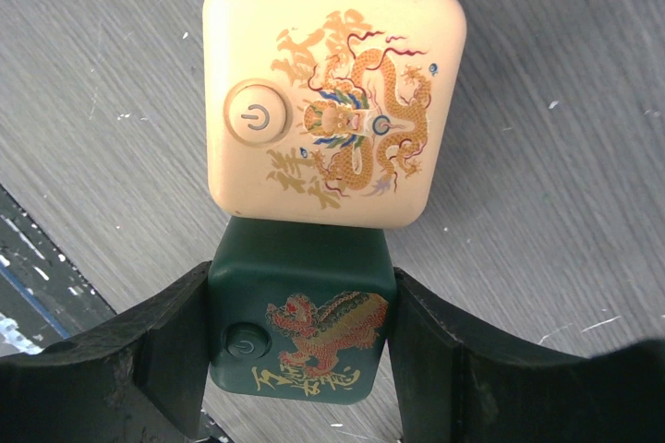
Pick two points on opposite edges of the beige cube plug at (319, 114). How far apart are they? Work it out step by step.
True size: about 5.7 cm
Edge pixels: (206, 114), (446, 114)
Size in pixels = 446 - 206 = 240 px
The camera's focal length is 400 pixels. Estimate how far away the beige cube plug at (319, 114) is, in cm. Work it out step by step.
Distance = focal length * true size / size in pixels = 400 * 5.7 / 240 = 9.5 cm
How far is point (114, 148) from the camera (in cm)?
21.8
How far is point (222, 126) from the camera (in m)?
0.095
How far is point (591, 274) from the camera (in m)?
0.178
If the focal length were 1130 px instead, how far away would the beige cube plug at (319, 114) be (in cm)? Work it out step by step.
Distance = focal length * true size / size in pixels = 1130 * 5.7 / 240 = 26.8 cm
